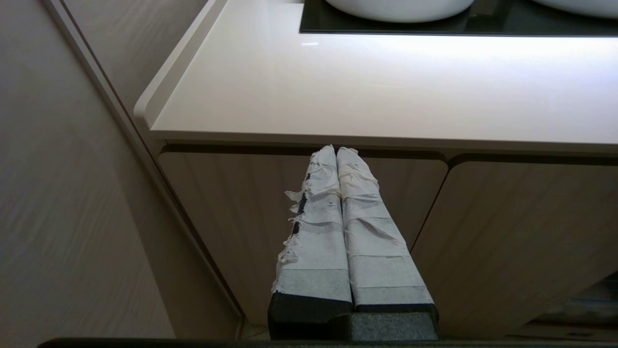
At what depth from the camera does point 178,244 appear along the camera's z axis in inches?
25.22

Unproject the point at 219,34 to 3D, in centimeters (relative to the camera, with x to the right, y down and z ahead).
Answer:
(-16.5, -26.4, 57.6)

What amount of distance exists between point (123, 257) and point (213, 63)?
334 millimetres

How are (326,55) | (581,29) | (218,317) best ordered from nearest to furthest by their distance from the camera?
(326,55) < (581,29) < (218,317)

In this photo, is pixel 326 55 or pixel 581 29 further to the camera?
pixel 581 29

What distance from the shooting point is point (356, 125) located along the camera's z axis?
41.3cm

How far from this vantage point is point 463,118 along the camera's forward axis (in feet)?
1.377

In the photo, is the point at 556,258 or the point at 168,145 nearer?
the point at 168,145

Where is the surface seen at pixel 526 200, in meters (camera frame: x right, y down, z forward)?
(0.331, 0.034, 0.475)

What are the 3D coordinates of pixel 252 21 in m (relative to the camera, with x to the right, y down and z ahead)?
(-0.112, -0.305, 0.609)

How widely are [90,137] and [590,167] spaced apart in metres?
0.655

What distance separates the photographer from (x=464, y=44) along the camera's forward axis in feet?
1.795

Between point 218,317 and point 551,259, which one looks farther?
point 218,317

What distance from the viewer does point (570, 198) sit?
46.5 centimetres

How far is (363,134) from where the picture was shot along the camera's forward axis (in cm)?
40.3

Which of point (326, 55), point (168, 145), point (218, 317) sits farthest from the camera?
point (218, 317)

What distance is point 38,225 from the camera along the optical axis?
13.07 inches

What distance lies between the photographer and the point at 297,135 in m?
0.404

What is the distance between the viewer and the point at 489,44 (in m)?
0.546

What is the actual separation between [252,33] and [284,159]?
29.1 centimetres

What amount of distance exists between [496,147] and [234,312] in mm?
939

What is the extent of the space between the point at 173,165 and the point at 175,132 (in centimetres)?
6.8

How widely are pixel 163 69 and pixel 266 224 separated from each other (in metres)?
0.298
